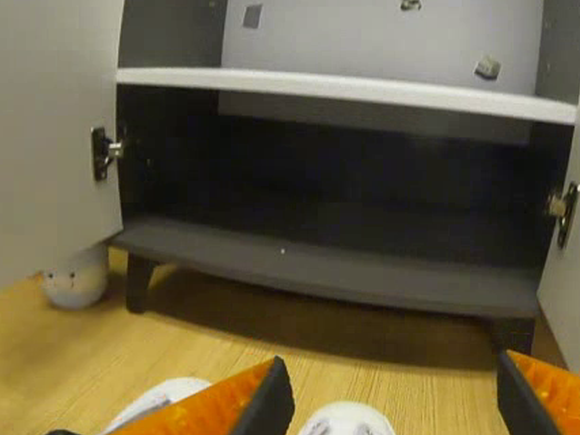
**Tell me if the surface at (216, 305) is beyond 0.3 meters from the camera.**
Yes

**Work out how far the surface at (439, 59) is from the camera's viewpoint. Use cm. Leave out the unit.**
55.2

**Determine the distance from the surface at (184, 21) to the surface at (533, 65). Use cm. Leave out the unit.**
51.1

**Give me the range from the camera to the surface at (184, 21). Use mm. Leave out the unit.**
533

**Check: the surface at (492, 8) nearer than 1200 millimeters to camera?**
Yes

